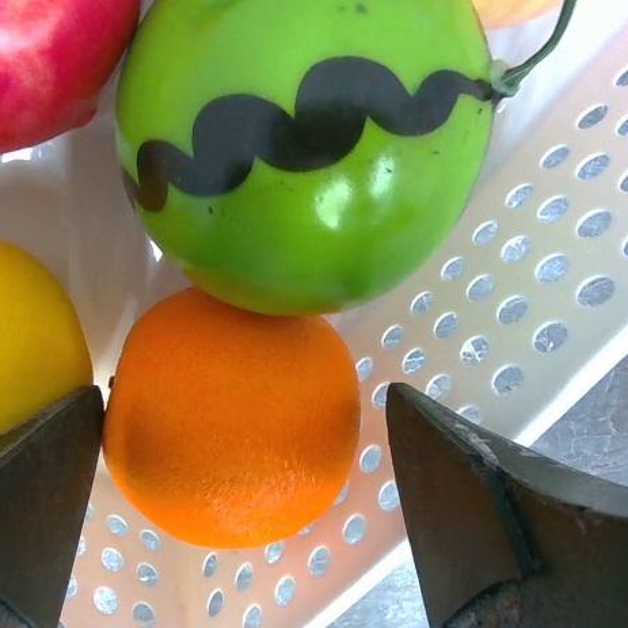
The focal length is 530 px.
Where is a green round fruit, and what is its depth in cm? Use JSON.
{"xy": [303, 139], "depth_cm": 8.8}
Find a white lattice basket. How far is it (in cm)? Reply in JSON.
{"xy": [550, 281], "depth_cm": 13.6}
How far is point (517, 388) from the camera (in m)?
0.129
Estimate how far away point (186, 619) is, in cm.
17.8
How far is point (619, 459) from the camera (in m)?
0.248
